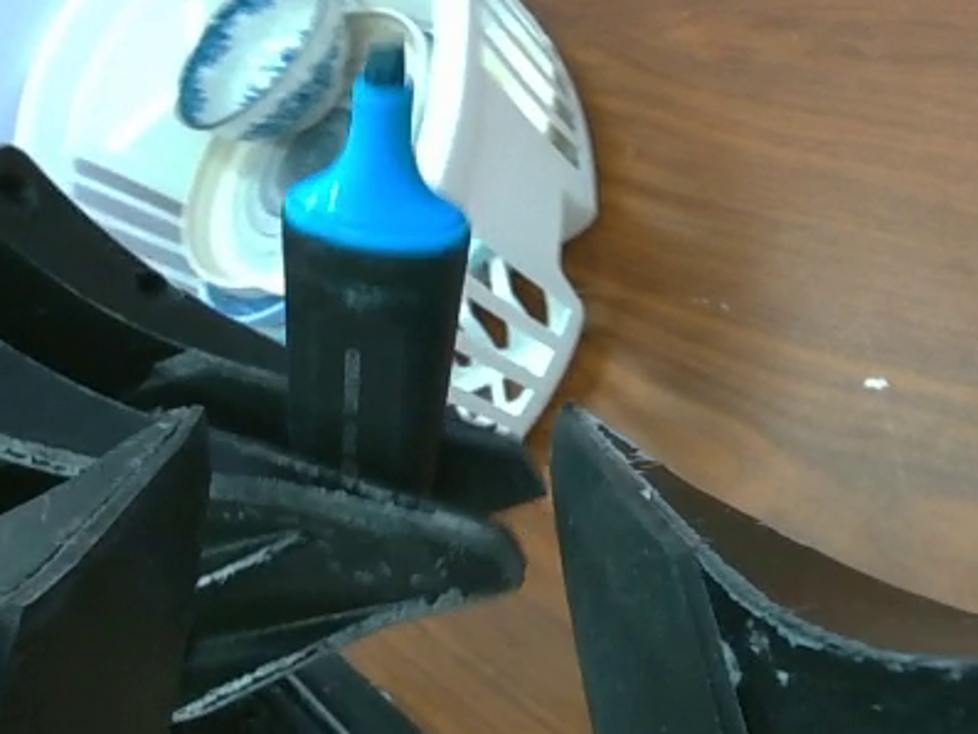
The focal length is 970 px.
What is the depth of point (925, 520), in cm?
34.2
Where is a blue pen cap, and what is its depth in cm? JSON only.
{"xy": [373, 200], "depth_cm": 12.9}
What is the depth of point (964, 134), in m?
0.380
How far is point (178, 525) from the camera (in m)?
0.127
